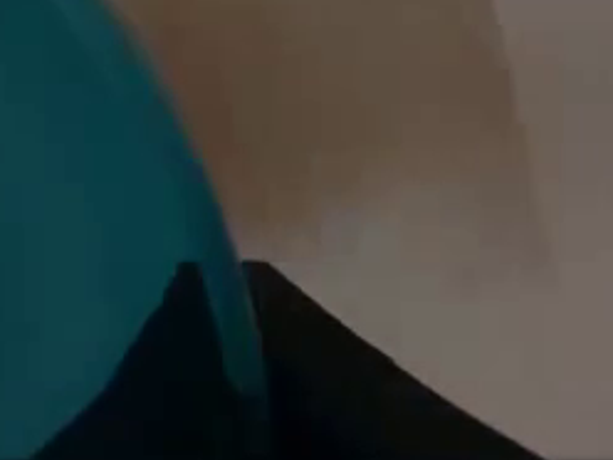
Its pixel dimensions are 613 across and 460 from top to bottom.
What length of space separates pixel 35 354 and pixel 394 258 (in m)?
0.08

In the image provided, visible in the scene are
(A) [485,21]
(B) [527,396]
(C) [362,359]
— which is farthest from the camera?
(B) [527,396]

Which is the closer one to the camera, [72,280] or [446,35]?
[72,280]

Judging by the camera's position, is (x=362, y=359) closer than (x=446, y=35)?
Yes

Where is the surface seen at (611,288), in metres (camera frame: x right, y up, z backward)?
(0.062, -0.011, -0.179)

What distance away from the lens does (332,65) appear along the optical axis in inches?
6.43

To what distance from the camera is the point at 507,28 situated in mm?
163

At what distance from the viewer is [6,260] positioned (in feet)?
0.41

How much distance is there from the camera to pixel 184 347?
3.11 inches

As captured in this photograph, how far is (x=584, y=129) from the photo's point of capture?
0.17 metres

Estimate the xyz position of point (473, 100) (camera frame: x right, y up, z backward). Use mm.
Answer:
(33, 26, -167)

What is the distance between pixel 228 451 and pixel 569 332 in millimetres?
133

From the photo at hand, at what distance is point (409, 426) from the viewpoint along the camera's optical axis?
0.07 metres

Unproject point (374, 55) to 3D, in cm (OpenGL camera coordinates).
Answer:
(1.3, 3.5, -16.3)

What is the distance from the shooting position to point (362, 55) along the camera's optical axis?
163 mm

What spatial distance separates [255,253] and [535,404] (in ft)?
0.23

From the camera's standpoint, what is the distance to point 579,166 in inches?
6.75

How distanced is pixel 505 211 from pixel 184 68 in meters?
0.07

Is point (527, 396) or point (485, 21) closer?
point (485, 21)

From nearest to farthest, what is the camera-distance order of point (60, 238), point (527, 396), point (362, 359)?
point (362, 359)
point (60, 238)
point (527, 396)

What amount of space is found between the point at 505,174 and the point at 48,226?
3.74 inches

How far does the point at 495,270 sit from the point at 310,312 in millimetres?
94

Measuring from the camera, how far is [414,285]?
17.7 centimetres
